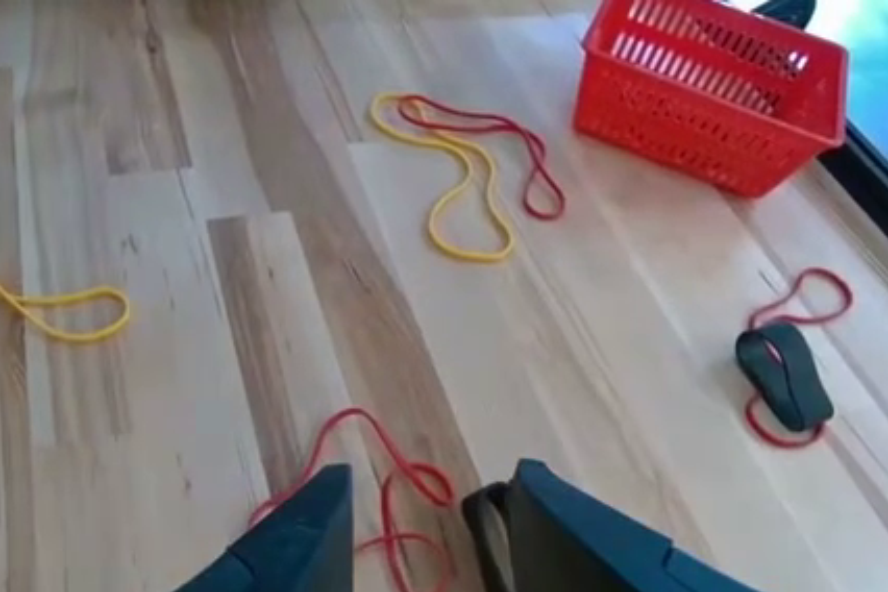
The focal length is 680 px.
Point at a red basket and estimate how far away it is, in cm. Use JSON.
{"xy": [759, 71], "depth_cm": 44.9}
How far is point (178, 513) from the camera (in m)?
0.26
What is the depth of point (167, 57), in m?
0.41
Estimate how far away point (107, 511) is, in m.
0.26
